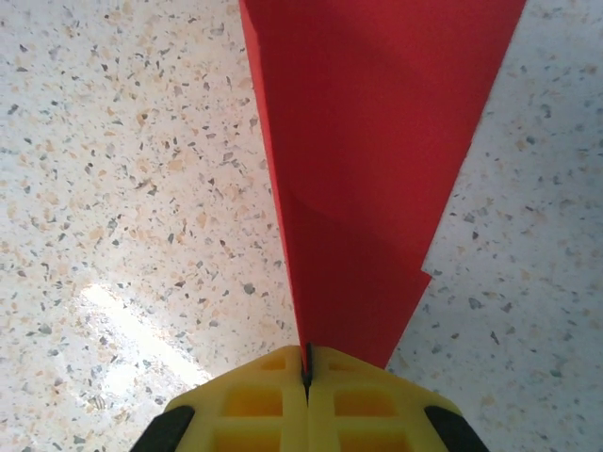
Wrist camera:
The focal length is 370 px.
- the red paper sheet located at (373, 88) ahead of fingertips along the approach axis: 2.3 inches
- fingertip aim correction toward the red paper sheet: right by 0.8 inches / up by 2.4 inches
